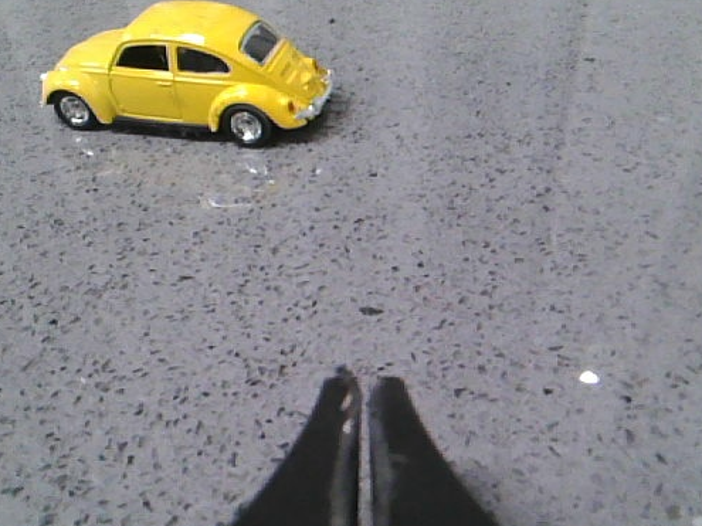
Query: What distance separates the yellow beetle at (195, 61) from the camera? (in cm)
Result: 24.8 cm.
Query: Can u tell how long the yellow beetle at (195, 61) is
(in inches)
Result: 4.0 in.
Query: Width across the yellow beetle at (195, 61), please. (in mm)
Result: 47 mm.
